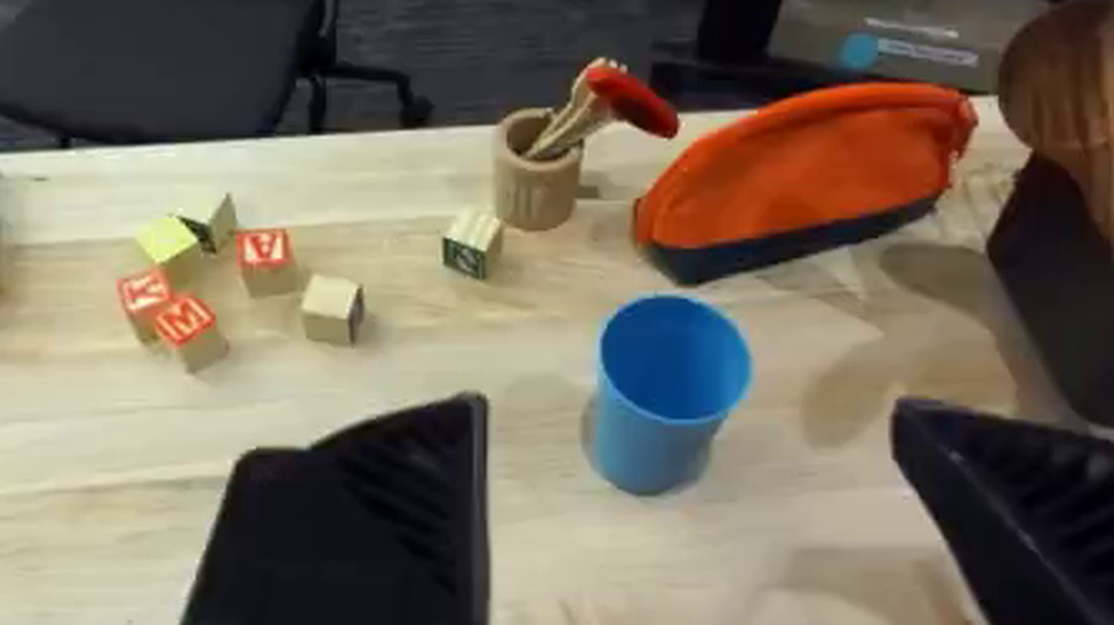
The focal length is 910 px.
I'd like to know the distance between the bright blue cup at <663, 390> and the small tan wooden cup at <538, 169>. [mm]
About 165 millimeters.
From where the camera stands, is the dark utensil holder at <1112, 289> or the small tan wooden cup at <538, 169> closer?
It's the dark utensil holder.
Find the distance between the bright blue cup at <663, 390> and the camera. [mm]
About 522 millimeters from the camera.
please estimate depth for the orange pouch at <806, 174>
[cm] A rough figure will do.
Somewhere near 58 centimeters.
